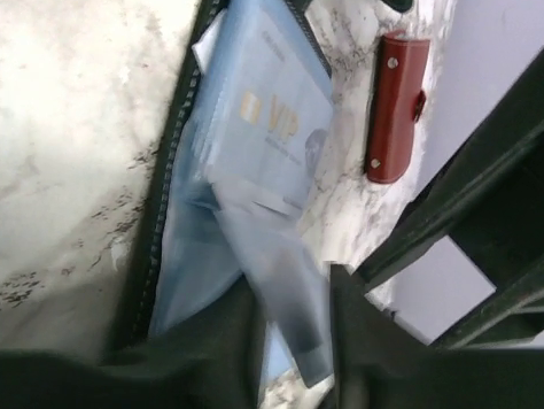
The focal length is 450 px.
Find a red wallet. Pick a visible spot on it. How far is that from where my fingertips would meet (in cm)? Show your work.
Where the fingertips would meet: at (297, 273), depth ≈ 14.9 cm
Red wallet: at (399, 98), depth ≈ 31.8 cm
Forward = object depth - fingertip depth = 31.8 - 14.9 = 16.9 cm
Right of the fingertips ≈ 6.4 cm
Down from the fingertips ≈ -10.2 cm
Total distance = √(forward² + right² + down²) = √(16.9² + 6.4² + (-10.2)²) = 20.8 cm
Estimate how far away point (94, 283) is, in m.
0.11
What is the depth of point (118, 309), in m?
0.12
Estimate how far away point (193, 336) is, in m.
0.09
